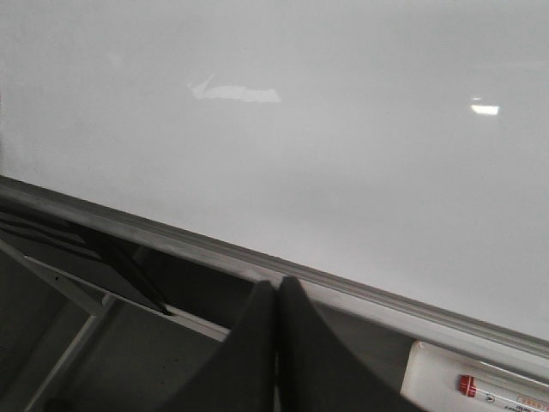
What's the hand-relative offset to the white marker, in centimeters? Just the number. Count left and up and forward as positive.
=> [-16.8, -17.8, +13.9]
